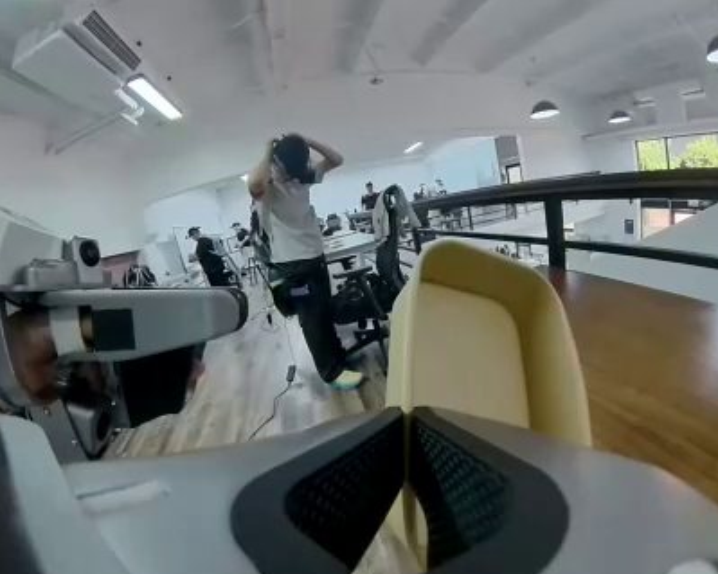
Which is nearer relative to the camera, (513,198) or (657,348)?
(657,348)

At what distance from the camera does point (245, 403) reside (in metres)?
1.855

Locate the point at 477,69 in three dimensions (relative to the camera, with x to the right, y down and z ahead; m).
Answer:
(2.001, -4.053, 3.840)

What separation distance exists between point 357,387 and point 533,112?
4811 millimetres

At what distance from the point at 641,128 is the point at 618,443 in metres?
6.914

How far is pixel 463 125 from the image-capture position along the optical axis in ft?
14.427

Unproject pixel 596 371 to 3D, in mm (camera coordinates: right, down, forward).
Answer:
(345, 132, 299)

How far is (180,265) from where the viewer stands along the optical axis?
5.205 meters

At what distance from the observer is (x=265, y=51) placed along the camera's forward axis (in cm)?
278.4

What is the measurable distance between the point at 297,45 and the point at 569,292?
438.6 cm

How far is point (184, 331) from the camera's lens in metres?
0.129

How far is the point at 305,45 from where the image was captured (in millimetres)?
3063

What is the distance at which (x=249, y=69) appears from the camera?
3.260m

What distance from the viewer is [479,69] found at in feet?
12.591

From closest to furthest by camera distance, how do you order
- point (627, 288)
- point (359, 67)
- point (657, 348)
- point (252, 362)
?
point (657, 348)
point (627, 288)
point (252, 362)
point (359, 67)

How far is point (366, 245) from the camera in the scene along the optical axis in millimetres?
2046

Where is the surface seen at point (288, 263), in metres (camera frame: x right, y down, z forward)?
(-0.412, -0.134, 1.606)

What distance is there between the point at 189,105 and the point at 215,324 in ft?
17.449

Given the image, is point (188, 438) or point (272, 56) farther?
point (272, 56)

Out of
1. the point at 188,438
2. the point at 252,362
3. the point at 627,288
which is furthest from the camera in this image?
the point at 252,362

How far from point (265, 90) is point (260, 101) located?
1.004 ft

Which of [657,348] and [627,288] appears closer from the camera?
[657,348]

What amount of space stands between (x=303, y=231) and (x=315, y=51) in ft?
11.437
